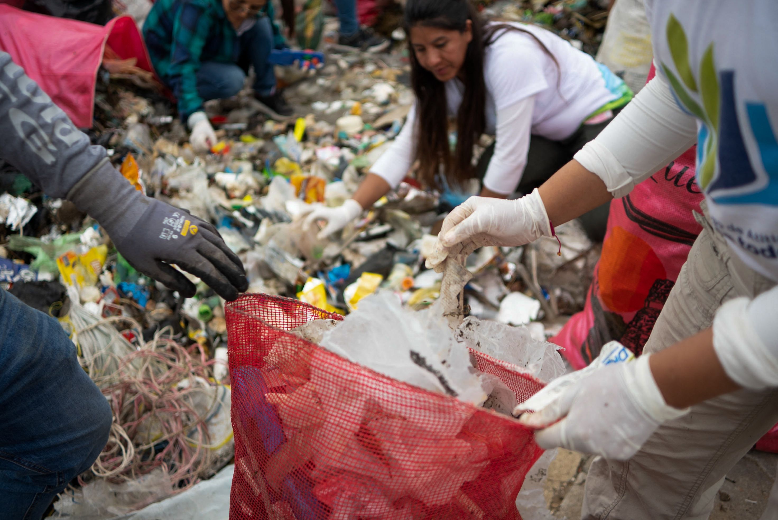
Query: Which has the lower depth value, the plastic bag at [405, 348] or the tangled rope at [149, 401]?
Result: plastic bag
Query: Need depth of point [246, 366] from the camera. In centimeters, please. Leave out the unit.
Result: 70.0
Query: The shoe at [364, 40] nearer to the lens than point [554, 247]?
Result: no
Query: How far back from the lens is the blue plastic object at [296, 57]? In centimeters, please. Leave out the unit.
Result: 238.2
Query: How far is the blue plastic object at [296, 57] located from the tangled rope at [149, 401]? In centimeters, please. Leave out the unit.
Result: 164.9
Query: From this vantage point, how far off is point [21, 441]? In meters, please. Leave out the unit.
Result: 0.742
